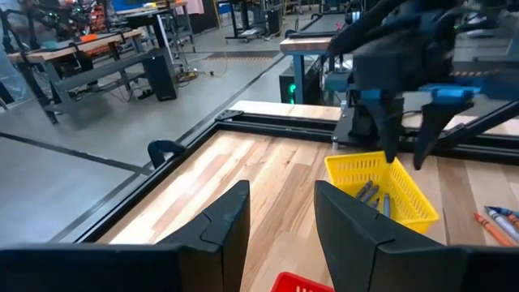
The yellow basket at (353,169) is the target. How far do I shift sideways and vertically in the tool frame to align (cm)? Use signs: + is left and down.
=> (-14.9, 13.3)
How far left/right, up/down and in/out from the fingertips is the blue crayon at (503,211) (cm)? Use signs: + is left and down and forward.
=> (-33.9, 15.8, 22.6)
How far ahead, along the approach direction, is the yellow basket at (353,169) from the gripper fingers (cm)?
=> 31.7
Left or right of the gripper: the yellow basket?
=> right
